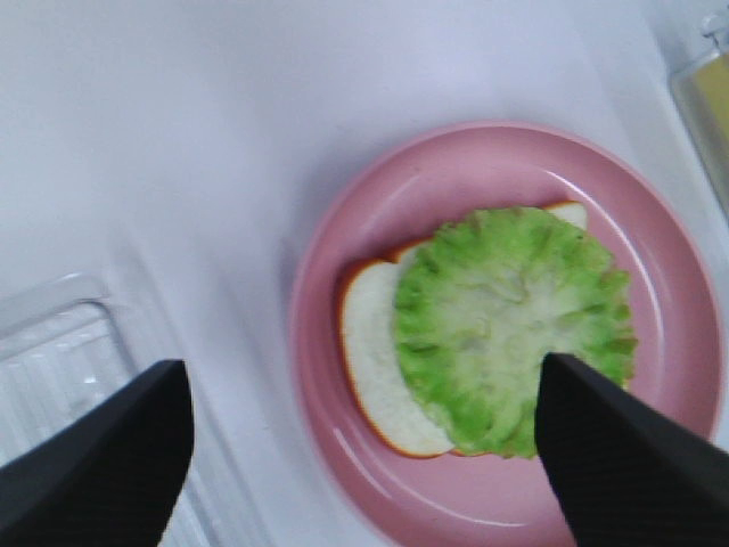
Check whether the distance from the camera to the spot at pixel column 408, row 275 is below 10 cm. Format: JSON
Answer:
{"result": false}
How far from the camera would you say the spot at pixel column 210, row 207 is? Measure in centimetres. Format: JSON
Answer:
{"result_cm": 26.9}
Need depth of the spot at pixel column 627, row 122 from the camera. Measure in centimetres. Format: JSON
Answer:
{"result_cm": 30.8}
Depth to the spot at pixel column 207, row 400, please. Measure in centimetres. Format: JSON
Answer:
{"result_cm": 26.4}
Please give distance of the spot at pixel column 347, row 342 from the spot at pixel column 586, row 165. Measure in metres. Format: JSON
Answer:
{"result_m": 0.143}
